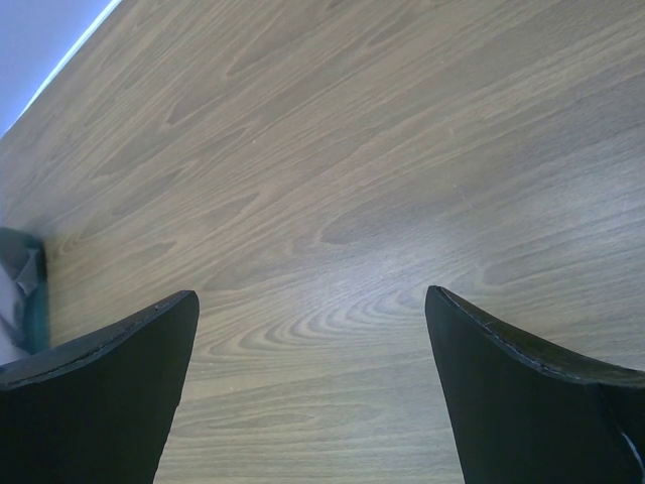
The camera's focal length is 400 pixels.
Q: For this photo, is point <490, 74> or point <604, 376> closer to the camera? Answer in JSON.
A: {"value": "point <604, 376>"}
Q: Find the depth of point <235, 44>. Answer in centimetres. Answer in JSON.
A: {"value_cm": 42.0}
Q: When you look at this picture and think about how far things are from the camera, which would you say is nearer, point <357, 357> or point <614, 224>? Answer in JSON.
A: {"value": "point <614, 224>"}
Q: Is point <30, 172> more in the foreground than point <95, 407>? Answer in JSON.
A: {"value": false}
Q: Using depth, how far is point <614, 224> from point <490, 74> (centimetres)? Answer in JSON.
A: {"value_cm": 12.5}
